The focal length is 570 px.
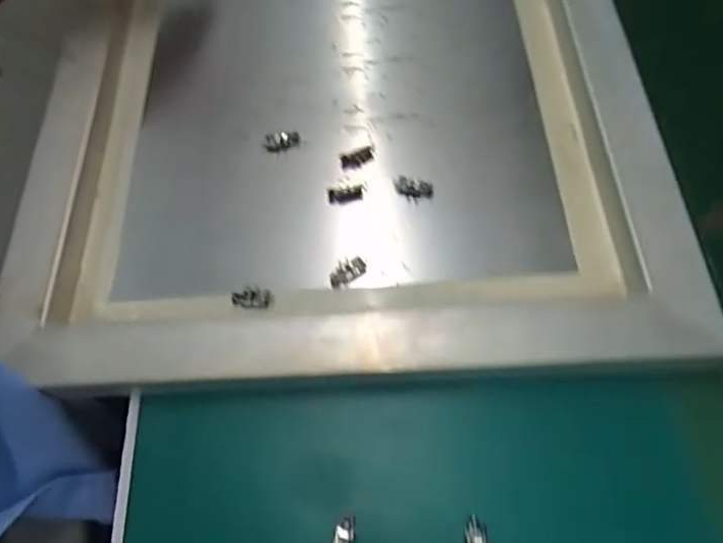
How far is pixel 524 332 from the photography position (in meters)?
0.32

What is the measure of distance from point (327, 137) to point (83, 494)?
28.6 centimetres

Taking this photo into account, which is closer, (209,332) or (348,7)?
(209,332)

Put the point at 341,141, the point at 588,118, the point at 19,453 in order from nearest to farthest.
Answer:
the point at 19,453 → the point at 341,141 → the point at 588,118

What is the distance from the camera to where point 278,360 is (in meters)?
0.31

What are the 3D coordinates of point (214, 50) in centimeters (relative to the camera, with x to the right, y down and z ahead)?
(-12.0, -18.0, 46.5)

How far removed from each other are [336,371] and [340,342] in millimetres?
16

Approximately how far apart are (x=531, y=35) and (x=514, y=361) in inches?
19.89

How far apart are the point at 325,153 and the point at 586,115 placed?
207 millimetres

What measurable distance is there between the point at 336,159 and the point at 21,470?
0.27m

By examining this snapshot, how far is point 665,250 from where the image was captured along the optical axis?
0.48 meters

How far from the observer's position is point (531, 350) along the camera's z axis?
12.23 inches

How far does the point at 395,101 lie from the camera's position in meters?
0.42

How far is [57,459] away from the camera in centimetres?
33.7

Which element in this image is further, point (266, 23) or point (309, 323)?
point (266, 23)

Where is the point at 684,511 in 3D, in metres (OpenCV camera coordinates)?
(0.197, 0.147, 0.355)

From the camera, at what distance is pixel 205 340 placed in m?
0.32

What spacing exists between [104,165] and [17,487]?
21.4 cm

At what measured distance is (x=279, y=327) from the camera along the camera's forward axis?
12.77 inches

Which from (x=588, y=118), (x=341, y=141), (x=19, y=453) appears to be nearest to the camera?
(x=19, y=453)

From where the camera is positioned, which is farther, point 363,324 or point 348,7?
point 348,7

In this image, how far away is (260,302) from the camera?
0.35 meters

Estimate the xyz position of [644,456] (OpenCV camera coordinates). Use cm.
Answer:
(17.3, 11.3, 35.5)
